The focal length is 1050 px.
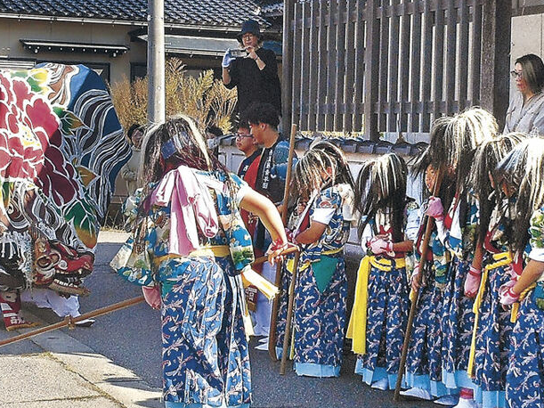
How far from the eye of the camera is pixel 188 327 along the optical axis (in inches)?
207

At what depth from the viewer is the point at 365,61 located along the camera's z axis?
900cm

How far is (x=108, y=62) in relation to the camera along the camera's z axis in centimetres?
2206

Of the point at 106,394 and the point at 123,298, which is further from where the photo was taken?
the point at 123,298

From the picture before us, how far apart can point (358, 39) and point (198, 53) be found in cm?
1298

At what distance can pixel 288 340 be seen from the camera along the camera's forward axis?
287 inches

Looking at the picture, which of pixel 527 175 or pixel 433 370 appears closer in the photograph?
pixel 527 175

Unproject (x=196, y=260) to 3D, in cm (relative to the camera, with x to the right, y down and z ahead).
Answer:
(-38, 28, 528)

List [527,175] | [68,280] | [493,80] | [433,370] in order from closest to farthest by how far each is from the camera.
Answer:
[527,175]
[433,370]
[493,80]
[68,280]

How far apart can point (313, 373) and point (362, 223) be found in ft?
3.59

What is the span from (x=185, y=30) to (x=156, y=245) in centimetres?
1704

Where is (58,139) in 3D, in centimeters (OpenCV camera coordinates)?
(-191, -58, 940)

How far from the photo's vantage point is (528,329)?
5.48 m

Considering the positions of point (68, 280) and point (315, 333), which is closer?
point (315, 333)

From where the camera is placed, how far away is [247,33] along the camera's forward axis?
10.0 meters

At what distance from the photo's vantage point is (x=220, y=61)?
2240 cm

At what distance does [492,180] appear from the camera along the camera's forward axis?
19.0 ft

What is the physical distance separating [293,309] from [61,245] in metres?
2.72

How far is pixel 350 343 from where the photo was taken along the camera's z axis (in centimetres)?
820

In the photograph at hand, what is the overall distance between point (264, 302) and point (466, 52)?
251 cm

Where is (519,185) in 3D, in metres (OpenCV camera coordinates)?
(1.29, -0.09, 5.54)

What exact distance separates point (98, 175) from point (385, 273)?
12.3 ft

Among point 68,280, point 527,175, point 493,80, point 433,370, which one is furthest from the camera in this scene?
point 68,280
